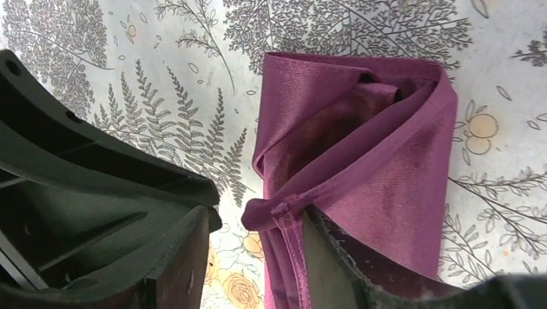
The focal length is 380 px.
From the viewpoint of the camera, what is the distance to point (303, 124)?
0.17 meters

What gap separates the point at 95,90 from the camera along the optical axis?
0.28 metres

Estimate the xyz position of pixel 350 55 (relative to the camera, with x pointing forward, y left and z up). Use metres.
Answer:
(0.173, -0.035, 0.044)

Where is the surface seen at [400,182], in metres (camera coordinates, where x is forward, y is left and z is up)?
(0.163, -0.054, -0.012)

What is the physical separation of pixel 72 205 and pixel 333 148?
10.9 cm

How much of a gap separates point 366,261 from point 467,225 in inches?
3.69

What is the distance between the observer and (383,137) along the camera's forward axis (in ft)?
0.50

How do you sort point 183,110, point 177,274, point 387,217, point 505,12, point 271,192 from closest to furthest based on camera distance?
point 177,274
point 505,12
point 387,217
point 271,192
point 183,110

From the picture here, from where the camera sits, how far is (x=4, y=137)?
0.13 m

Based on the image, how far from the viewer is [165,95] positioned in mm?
241

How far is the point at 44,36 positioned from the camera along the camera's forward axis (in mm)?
302

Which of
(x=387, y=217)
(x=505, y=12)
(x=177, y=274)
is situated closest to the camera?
(x=177, y=274)

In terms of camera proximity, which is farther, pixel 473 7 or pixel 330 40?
pixel 330 40

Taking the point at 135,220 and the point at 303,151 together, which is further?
the point at 303,151

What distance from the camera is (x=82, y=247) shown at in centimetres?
15.3

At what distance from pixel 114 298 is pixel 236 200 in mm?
171

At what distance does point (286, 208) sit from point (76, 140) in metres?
0.10

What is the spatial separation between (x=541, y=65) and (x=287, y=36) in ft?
0.34

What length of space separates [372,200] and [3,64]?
0.560 ft

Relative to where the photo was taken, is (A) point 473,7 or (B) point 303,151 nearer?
(A) point 473,7

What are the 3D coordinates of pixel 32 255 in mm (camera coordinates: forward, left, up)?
(143, 96, -40)

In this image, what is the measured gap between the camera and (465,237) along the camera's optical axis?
16.3 centimetres

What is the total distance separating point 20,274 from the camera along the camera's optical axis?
0.470 ft
